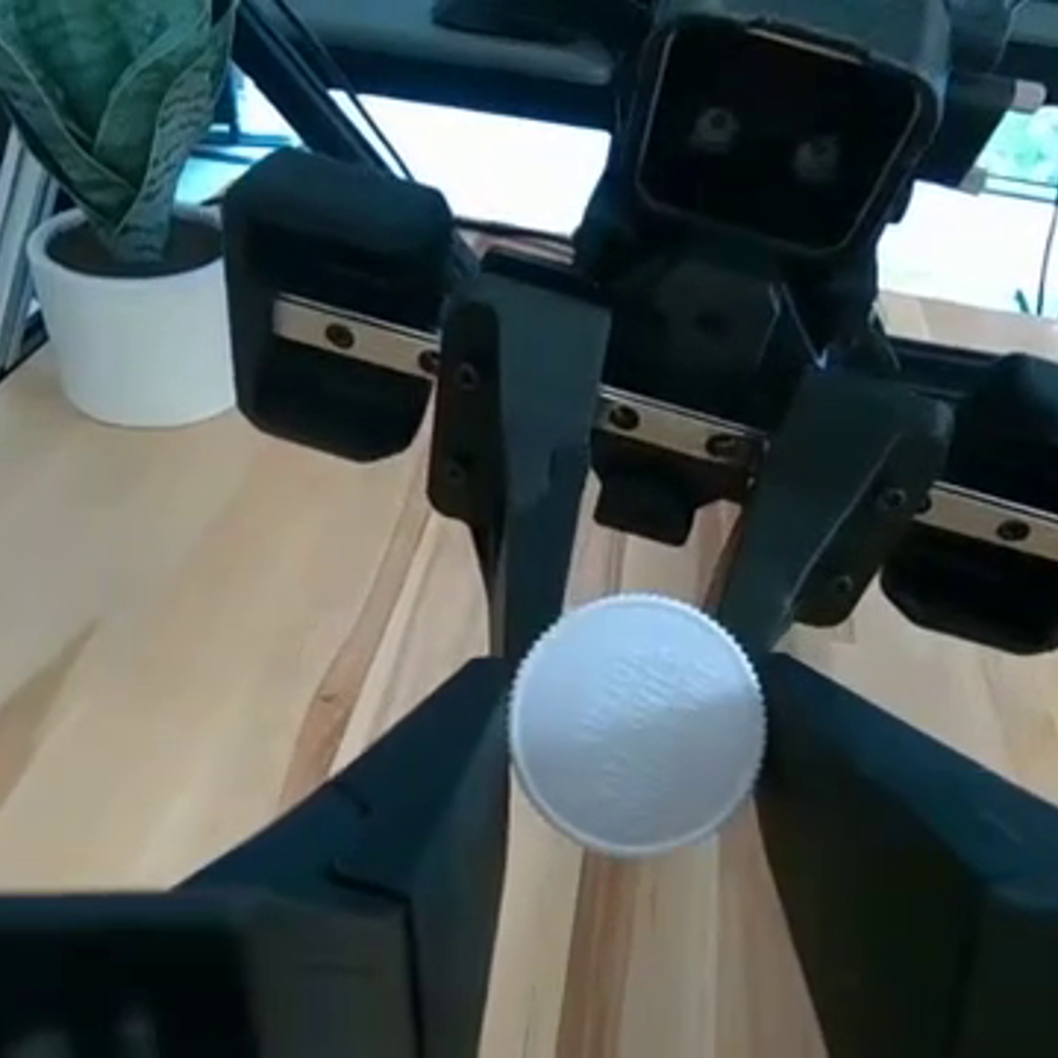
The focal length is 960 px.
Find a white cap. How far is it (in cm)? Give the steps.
Pixel: (633, 706)
Edges: (595, 602), (677, 848)
Span in the image = sqrt((677 - 595)^2 + (848 - 602)^2) = 259 px
Real span ≈ 2.5 cm
Distance = focal length * real span / span in the image = 960 * 2.5 / 259 = 9.3 cm
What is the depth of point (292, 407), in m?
0.202
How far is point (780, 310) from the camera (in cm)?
17.9
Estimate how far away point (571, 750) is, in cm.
9.3
